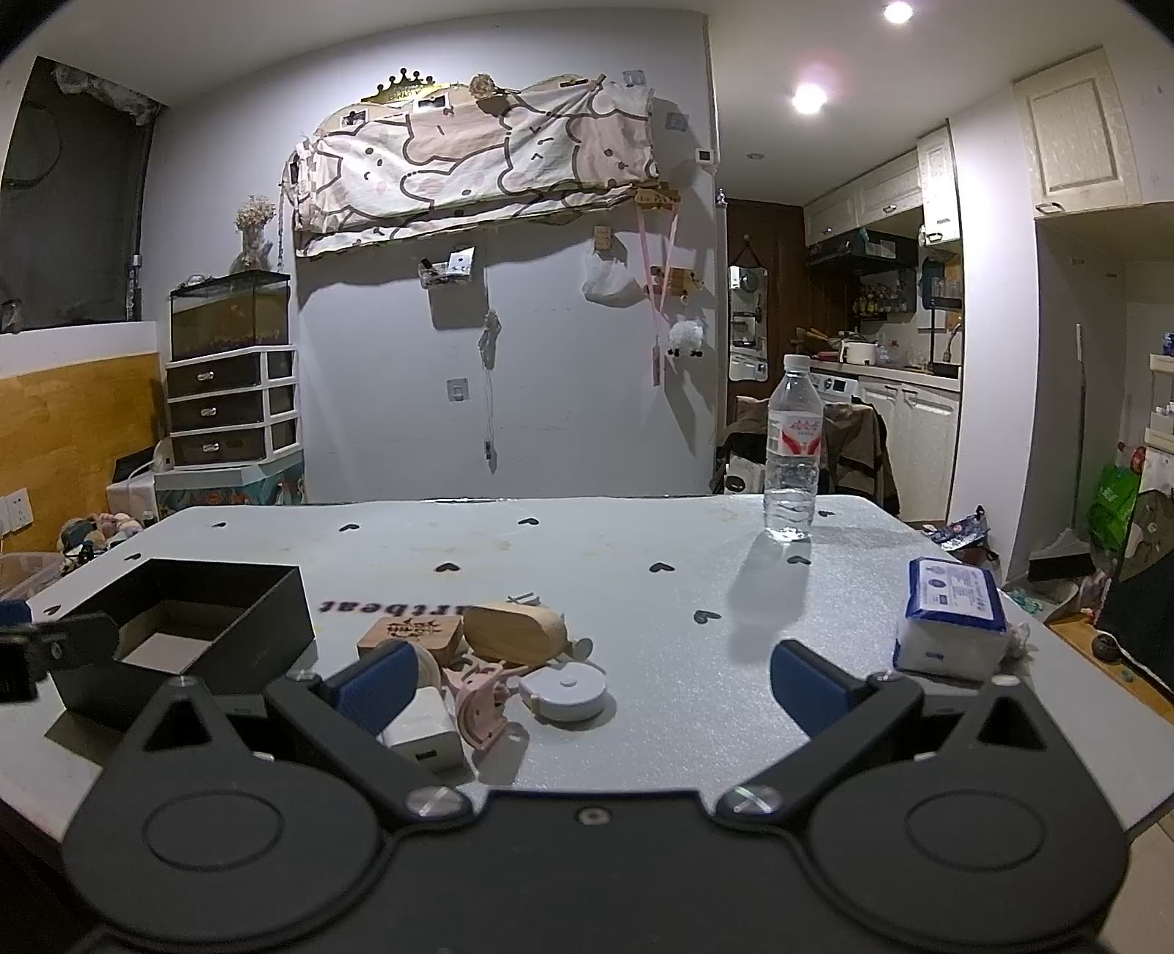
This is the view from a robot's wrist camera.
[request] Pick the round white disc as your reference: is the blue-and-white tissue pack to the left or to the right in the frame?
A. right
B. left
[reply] A.
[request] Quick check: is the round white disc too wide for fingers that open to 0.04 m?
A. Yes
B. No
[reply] A.
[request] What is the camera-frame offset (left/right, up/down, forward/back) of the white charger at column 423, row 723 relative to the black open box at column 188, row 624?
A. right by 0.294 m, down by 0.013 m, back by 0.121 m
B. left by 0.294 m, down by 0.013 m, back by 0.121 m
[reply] A.
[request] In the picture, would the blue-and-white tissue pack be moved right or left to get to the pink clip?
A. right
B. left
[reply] B.
